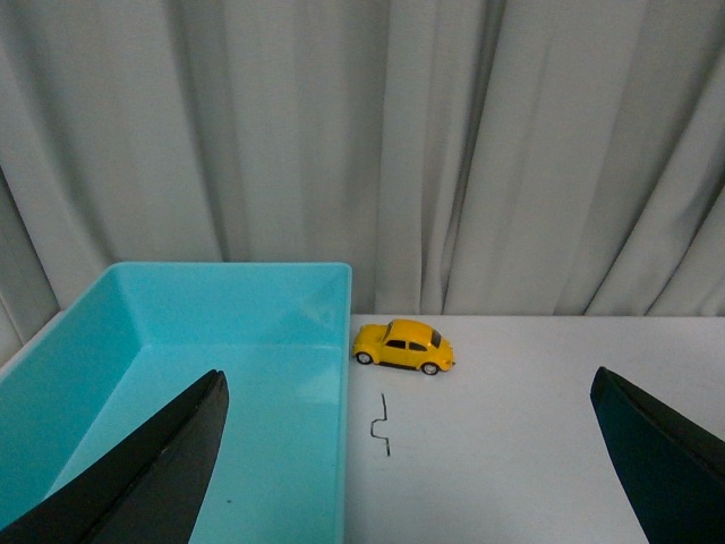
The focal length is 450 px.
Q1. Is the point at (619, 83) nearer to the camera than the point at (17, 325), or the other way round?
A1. the point at (619, 83)

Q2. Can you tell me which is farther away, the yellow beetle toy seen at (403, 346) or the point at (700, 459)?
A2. the yellow beetle toy seen at (403, 346)

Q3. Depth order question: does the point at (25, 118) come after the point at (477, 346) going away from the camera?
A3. no

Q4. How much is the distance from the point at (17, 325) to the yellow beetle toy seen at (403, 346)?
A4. approx. 42.5 centimeters

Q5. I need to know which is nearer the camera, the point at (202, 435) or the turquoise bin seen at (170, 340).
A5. the point at (202, 435)

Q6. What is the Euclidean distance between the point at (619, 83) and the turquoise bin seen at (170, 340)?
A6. approx. 51.6 centimeters

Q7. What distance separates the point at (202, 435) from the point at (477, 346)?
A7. approx. 45.9 centimeters

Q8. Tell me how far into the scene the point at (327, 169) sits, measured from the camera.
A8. approx. 45.9 centimeters

